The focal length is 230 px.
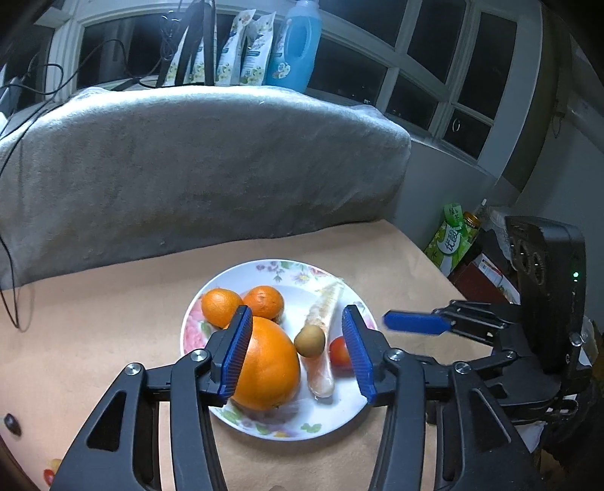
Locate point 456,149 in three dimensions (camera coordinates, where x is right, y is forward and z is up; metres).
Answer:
(1.220, 1.361, 0.784)

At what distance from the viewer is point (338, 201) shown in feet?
1.10

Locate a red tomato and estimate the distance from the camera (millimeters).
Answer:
[339, 351], 177 millimeters

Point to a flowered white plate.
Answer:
[344, 300]

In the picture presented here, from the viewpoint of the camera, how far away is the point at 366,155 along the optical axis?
0.968 feet

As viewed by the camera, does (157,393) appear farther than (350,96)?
No

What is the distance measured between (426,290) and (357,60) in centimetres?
119.9

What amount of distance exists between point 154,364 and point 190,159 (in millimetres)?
195

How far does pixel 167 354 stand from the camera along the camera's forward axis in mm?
172

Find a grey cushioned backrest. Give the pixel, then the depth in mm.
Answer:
(188, 169), 203 mm

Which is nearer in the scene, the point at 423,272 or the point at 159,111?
the point at 159,111

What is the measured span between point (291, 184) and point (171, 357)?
0.764ft

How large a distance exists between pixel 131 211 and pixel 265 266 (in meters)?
0.16

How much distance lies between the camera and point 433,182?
1.502ft

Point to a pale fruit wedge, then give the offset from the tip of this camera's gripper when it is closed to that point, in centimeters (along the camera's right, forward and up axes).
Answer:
(321, 317), offset (2.1, 6.8, -2.4)

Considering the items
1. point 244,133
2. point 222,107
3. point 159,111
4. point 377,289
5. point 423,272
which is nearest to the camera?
point 159,111

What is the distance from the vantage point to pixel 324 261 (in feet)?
1.02

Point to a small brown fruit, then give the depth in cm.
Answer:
[310, 340], 16.4 cm

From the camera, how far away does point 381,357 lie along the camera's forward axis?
0.08 meters

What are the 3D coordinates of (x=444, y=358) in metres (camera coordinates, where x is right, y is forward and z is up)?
(0.181, 0.223, -0.134)

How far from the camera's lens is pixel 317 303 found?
0.21m

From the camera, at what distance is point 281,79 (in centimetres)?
44.9
